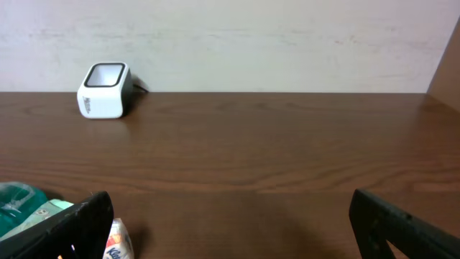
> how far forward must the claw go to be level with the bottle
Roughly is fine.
approx. 5 inches
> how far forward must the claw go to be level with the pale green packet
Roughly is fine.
approx. 5 inches
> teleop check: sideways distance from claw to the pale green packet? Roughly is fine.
left: 7 inches
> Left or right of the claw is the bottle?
left
